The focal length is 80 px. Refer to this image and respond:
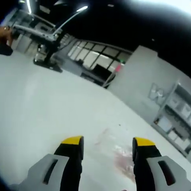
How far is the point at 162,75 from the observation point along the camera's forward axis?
2.440m

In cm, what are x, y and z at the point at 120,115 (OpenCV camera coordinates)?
(12.3, 10.3, 40.0)

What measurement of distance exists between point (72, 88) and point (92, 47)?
17.297ft

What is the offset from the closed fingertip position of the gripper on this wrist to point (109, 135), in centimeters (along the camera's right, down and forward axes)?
(0.6, 4.1, 7.2)

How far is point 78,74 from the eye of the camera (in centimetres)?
213.3

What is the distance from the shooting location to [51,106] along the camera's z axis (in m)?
0.161

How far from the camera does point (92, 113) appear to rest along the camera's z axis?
0.257 metres

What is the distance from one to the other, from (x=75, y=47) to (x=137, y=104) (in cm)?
529.9

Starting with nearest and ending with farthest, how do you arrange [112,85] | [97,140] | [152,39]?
[97,140] < [152,39] < [112,85]

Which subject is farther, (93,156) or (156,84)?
(156,84)

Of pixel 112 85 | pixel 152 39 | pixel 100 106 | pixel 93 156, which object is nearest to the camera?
pixel 93 156

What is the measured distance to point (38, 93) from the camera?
0.165 meters

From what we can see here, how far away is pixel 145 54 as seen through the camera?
113.81 inches

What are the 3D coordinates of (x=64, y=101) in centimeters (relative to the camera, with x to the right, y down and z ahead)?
(-8.3, 1.6, 21.3)

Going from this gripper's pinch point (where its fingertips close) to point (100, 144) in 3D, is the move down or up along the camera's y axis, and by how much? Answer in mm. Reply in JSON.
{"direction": "down", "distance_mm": 38}

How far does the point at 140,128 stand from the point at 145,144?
0.418 metres

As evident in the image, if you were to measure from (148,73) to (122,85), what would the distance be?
1187 mm

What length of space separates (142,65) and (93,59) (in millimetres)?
2719

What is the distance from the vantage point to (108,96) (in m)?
0.706

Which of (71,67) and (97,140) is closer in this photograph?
(97,140)

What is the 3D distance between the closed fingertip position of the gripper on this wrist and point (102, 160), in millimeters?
54

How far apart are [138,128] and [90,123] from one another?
300mm

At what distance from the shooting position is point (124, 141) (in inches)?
7.90

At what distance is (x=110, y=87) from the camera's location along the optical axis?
356.1 cm

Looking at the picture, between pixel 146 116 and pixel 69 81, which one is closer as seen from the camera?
pixel 69 81

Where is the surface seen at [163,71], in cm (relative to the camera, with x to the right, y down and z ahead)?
(263.2, -101.1, 241.3)

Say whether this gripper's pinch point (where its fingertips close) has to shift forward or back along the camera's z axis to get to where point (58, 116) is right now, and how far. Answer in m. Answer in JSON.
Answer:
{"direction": "forward", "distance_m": 0.026}
